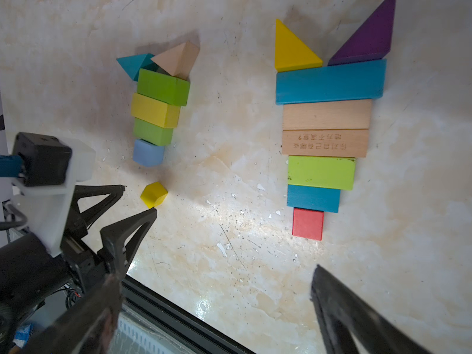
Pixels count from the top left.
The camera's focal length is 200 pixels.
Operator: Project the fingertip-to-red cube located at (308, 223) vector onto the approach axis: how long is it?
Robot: That'd be 10.8 cm.
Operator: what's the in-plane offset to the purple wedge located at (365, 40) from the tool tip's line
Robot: Needs 11.8 cm to the right and 10.5 cm up to point at the purple wedge located at (365, 40).
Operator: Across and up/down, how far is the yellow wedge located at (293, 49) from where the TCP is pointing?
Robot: Translate 6.8 cm to the right and 10.0 cm up.
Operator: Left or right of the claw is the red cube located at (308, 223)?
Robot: Right!
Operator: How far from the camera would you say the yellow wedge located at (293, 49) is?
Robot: About 18.2 cm from the camera.
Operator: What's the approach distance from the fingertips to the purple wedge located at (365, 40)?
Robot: Estimated 12.6 cm.
